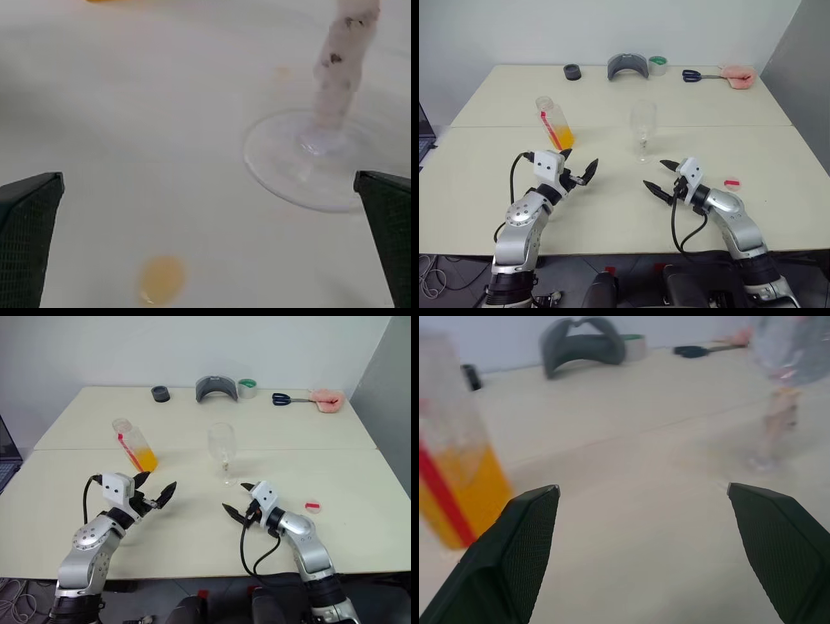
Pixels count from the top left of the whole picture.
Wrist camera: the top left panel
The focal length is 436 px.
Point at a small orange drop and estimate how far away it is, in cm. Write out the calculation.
Position in the image: (162, 280)
Endpoints: (140, 281), (184, 281)
Apparent size = 184 − 140 = 44 px
Real size ≈ 1.6 cm
Distance = focal length × real size / apparent size = 436 × 1.6 / 44 = 15.9 cm
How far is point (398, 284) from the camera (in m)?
0.09
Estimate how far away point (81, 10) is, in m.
0.36
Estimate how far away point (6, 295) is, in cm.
6.9
